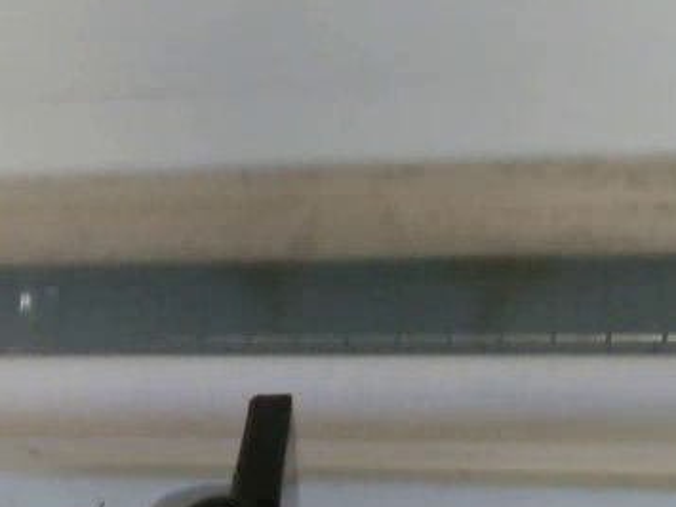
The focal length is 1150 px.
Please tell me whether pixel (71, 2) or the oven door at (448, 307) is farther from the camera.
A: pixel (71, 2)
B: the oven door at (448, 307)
B
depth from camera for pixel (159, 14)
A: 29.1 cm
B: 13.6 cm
A
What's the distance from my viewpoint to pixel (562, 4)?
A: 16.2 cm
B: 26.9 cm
B
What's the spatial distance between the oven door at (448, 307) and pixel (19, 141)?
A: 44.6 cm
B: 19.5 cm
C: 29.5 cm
C
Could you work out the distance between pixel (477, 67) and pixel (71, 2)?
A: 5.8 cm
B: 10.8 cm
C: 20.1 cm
B
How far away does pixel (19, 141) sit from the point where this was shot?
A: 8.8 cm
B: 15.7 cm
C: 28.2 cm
C
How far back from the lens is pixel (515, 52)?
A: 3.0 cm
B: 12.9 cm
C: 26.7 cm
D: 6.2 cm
C
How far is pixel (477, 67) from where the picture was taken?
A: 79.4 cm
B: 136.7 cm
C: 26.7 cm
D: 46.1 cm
C
